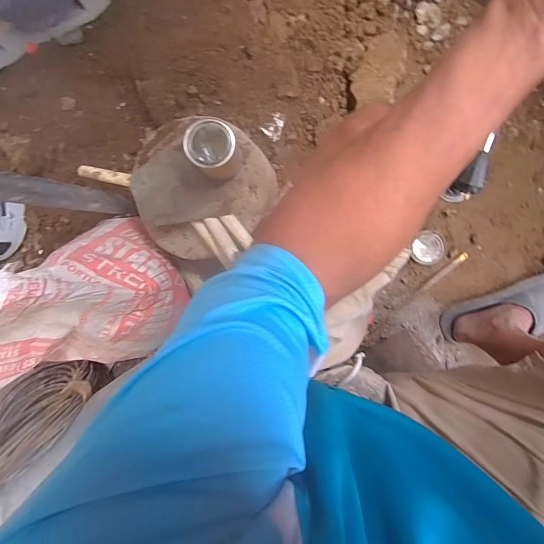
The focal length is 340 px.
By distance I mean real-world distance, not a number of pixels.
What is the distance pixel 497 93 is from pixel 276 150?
577mm

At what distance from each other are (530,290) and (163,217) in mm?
763

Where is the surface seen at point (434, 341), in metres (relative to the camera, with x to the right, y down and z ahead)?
(0.361, 0.150, 0.774)

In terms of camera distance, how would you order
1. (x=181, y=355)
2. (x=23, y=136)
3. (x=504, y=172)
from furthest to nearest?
(x=23, y=136)
(x=504, y=172)
(x=181, y=355)

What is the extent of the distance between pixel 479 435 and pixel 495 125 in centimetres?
34.6

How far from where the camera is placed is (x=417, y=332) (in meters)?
0.782

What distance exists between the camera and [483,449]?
396mm

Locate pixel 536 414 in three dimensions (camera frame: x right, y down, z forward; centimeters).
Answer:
(28.0, 14.8, 37.4)

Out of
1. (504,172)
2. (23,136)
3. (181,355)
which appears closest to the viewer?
(181,355)

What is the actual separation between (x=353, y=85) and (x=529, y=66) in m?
0.578

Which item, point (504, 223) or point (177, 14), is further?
point (504, 223)

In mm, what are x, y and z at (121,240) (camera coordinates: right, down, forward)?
(-314, -69, 713)

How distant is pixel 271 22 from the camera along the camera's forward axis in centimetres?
64.0

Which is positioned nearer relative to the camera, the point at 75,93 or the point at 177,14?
the point at 177,14

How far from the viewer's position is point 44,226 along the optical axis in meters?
0.885

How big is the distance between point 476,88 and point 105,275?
0.622 meters

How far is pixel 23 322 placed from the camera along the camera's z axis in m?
0.553

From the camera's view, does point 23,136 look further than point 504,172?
Yes

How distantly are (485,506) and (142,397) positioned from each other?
0.911 feet

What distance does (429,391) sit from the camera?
473 mm

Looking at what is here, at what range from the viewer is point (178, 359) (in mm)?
190

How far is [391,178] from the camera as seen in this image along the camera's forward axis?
22.6 centimetres

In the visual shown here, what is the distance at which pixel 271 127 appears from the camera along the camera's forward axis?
28.33 inches
